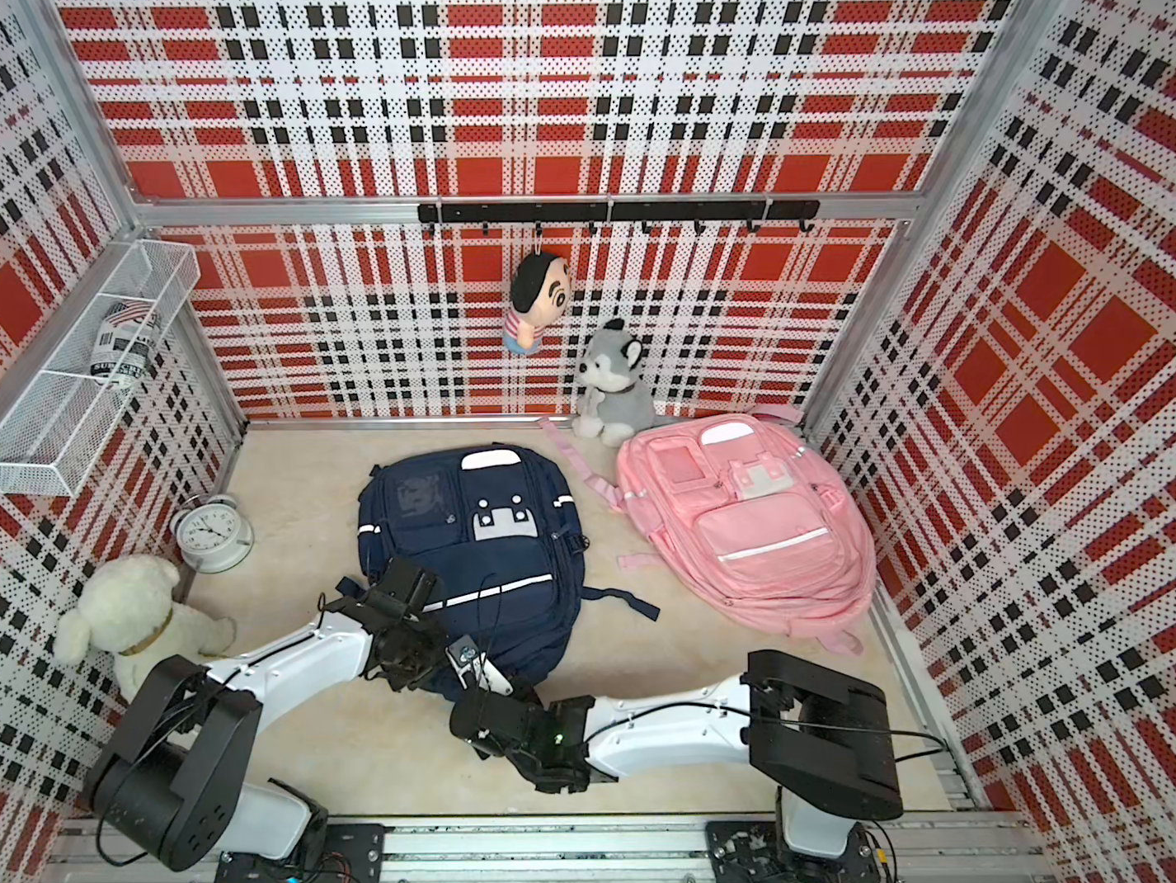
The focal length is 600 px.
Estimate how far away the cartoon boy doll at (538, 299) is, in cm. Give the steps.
Endpoints: (533, 345), (544, 253)
Physical size ≈ 14.8 cm
Size in pixels = √((544 - 533)² + (345 - 253)²) = 93 px
Depth = focal length × physical size / size in pixels = 600 × 14.8 / 93 = 95.5 cm
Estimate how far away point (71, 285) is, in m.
0.808
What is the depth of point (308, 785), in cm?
80.1
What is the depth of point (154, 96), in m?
0.811
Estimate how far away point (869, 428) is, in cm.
109.3
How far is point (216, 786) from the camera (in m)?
0.435
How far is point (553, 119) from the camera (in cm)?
83.3
